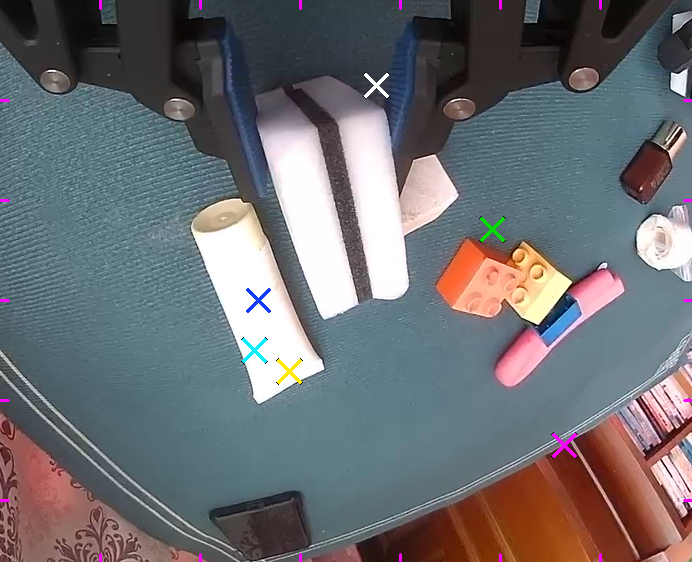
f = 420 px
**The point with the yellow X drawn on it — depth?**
That's 19.1 cm.

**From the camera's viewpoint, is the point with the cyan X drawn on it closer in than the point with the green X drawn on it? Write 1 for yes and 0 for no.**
1

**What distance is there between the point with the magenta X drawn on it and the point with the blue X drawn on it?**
Around 141.4 cm, point to point.

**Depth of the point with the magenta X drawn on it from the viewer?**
I'd say 120.5 cm.

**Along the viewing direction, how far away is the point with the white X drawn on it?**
Roughly 14.2 cm.

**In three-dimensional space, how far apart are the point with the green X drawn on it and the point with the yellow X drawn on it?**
Estimated: 12.3 cm.

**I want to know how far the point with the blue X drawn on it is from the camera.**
Close to 15.3 cm.

